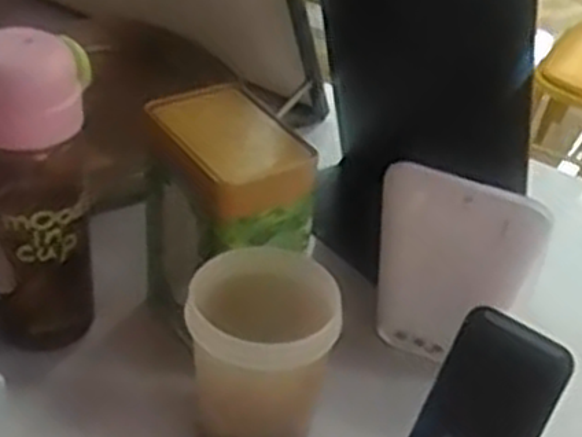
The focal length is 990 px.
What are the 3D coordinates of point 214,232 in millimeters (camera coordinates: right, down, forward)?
(-47, 9, 615)

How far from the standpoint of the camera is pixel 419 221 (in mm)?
660

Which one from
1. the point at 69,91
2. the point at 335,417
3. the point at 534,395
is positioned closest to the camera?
the point at 534,395

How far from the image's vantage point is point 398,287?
2.268 feet

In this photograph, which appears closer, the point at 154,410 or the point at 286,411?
the point at 286,411

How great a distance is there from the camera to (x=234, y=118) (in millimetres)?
664

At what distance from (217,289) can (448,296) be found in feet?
0.593

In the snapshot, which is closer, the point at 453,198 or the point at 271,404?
the point at 271,404

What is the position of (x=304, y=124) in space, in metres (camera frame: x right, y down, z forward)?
(0.012, -0.088, 0.942)

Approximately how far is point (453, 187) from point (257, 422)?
19.7cm

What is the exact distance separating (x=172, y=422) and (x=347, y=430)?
0.116 meters

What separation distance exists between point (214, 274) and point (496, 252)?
19.3 cm

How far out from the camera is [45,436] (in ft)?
2.111

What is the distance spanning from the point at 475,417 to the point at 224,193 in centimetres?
19.7

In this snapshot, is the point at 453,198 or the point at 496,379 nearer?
the point at 496,379

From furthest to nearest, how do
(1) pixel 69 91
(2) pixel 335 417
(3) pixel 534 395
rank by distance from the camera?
(2) pixel 335 417 > (1) pixel 69 91 > (3) pixel 534 395

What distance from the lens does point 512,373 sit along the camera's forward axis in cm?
53.5

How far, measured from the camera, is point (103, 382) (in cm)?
67.8

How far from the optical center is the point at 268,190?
61.1cm

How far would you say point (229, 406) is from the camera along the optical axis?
582mm

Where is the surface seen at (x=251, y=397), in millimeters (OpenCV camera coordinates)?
(-23, 104, 572)

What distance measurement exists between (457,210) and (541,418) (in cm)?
16.3

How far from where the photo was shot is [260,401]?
22.51 inches
